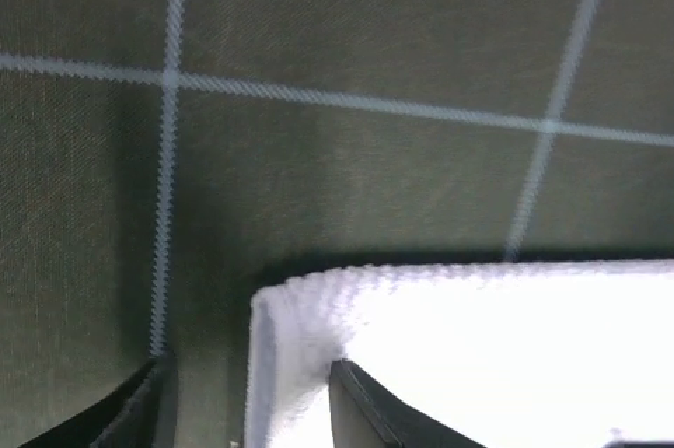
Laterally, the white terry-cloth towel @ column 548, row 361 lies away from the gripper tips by 9.5cm to the right.
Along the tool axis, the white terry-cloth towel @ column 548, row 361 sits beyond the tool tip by 1.6cm.
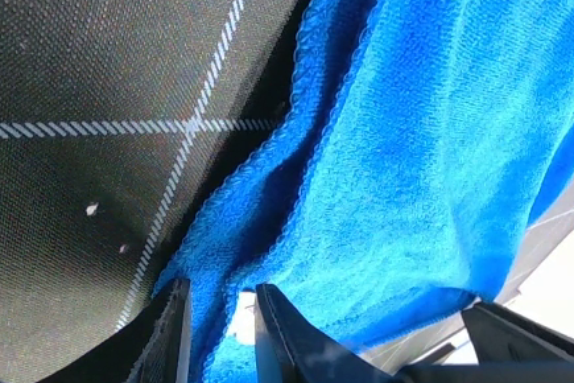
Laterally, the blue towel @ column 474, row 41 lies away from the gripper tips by 7.4cm to the right.
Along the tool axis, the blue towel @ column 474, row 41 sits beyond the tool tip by 5.3cm.
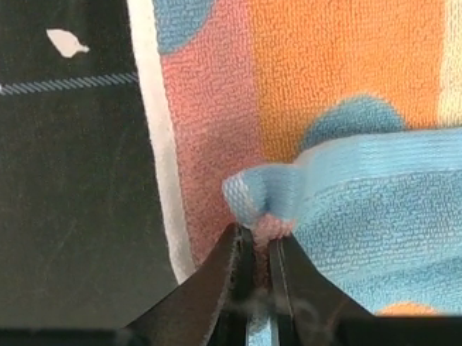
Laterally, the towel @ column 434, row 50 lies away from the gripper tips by 5.7cm to the right.
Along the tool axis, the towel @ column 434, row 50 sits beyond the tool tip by 6.5cm.
